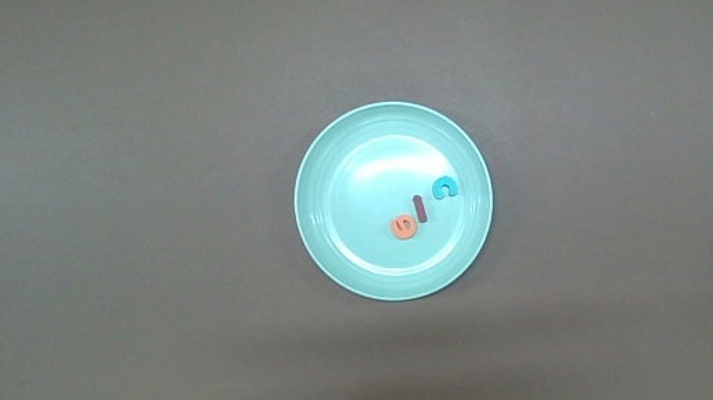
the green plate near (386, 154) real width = 20 cm
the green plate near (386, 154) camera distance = 55 cm
